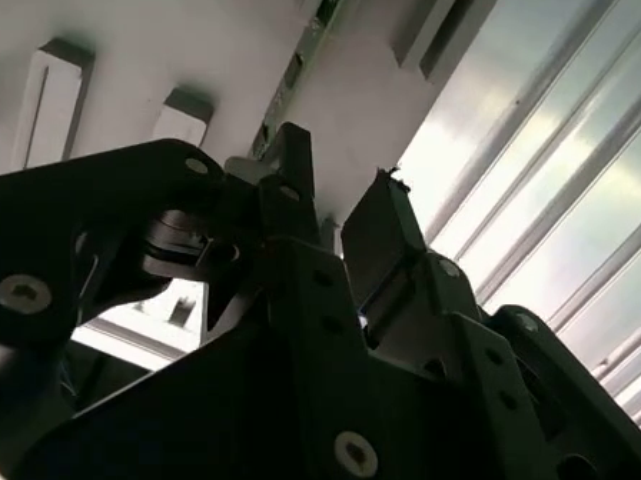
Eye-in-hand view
| more distant of the surface at <62, 282> / the surface at <630, 175> | the surface at <630, 175> |
| the surface at <358, 283> observed depth | 13.7 centimetres |
| the surface at <73, 170>-the surface at <418, 302> closer to camera | the surface at <73, 170> |
| distance camera to the surface at <514, 463> | 7.4 centimetres |
